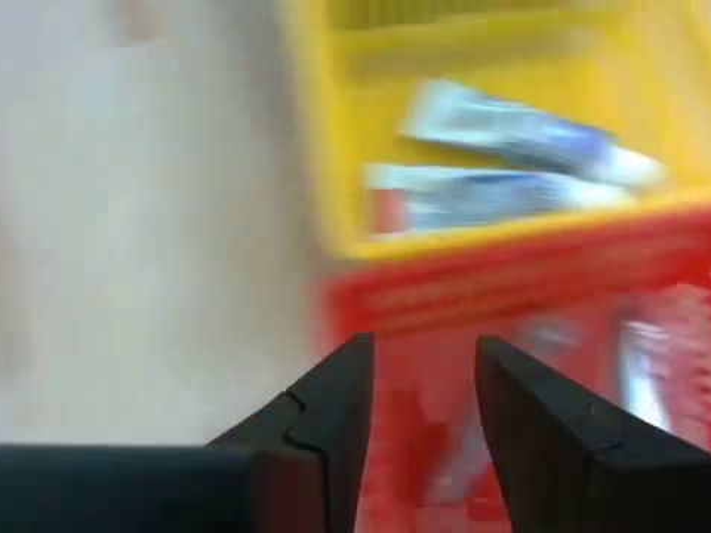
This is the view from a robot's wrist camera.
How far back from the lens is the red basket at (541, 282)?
Approximately 6.5 in.
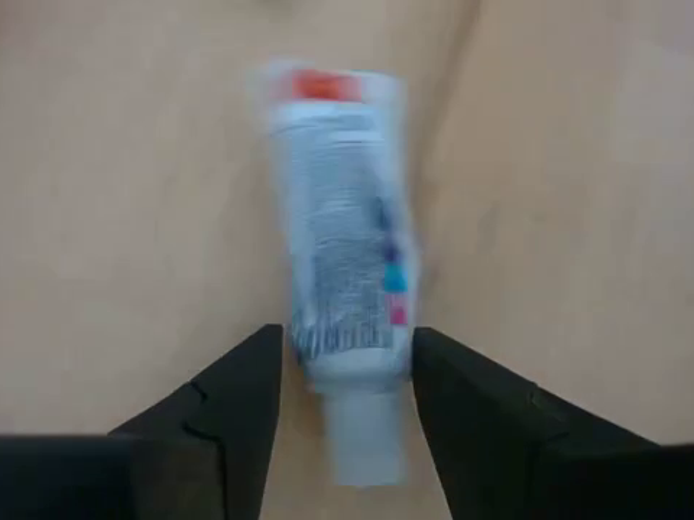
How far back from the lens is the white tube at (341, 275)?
Approximately 4.0 in.
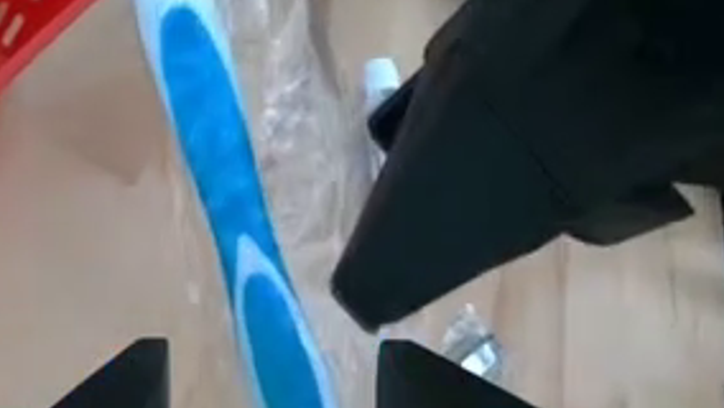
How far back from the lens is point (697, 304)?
Approximately 21.1 in.
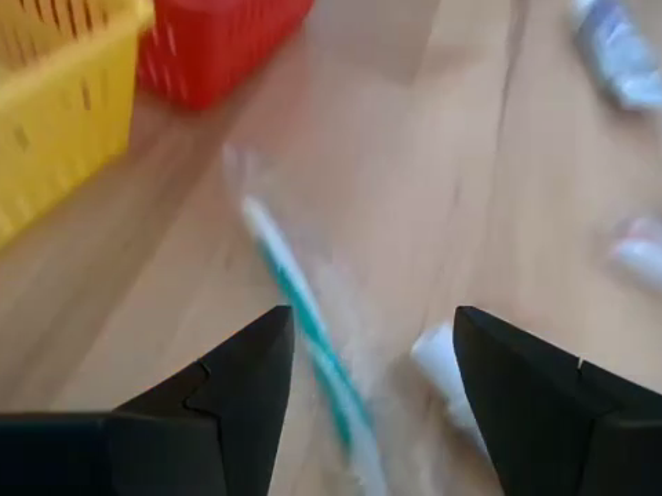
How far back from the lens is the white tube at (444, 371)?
Approximately 5.6 in.
